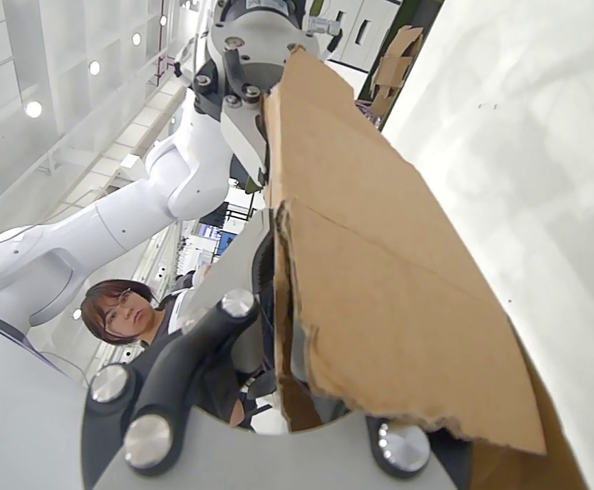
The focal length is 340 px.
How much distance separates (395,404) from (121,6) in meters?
7.048

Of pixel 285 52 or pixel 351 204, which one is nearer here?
pixel 351 204

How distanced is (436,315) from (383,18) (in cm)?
152.6

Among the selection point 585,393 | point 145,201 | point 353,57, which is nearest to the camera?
point 585,393

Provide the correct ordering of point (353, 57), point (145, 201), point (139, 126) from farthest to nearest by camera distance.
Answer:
point (139, 126) → point (353, 57) → point (145, 201)

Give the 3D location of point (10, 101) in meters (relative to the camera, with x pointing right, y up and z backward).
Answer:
(-3.795, 1.868, -4.019)

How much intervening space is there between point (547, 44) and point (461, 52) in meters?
0.127

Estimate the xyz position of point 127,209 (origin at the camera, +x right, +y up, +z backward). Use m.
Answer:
(-0.250, 0.051, -0.481)

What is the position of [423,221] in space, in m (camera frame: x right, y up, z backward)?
(0.040, 0.007, -0.106)

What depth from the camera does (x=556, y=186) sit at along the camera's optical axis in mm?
217

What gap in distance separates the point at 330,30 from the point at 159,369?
28.3cm

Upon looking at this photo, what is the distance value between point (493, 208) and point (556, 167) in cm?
6.1

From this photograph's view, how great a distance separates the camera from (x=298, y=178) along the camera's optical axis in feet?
0.293

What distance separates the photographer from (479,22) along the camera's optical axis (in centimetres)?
32.0

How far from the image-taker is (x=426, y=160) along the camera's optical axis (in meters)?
0.393

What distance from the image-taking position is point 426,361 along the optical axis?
0.072 meters

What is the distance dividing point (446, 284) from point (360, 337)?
0.118ft

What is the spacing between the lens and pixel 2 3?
3.484m

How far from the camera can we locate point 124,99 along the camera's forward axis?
589.6cm

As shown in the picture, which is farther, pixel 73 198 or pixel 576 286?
pixel 73 198

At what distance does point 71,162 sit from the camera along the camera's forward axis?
16.904 feet

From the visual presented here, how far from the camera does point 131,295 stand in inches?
42.56

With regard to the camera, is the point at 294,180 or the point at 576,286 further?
the point at 576,286
